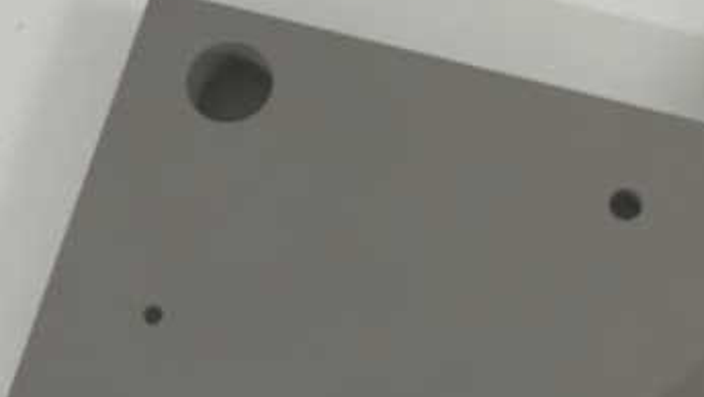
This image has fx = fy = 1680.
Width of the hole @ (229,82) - 1.9 centimetres
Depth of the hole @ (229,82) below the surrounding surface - 1.4 centimetres
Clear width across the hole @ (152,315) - 0.4 centimetres
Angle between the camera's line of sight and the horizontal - 72°
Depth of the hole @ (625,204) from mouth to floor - 0.8 centimetres
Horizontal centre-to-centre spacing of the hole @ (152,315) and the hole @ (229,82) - 5.3 centimetres
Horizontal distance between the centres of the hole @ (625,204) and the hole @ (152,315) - 10.0 centimetres
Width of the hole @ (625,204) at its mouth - 0.7 centimetres
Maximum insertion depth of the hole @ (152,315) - 0.4 centimetres
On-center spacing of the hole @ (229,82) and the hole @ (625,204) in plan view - 8.8 centimetres
